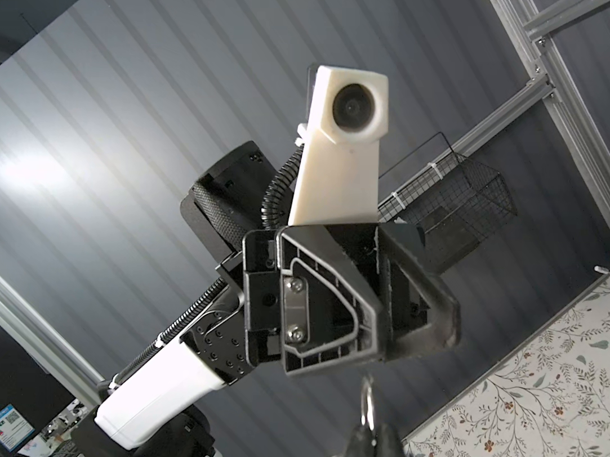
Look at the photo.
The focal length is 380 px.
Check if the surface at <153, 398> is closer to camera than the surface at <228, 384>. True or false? false
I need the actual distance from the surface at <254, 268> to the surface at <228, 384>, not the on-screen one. 0.154 metres
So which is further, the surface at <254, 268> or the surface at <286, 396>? the surface at <286, 396>
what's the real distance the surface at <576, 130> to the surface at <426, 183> 0.325 metres
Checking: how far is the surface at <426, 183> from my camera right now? 0.691 metres
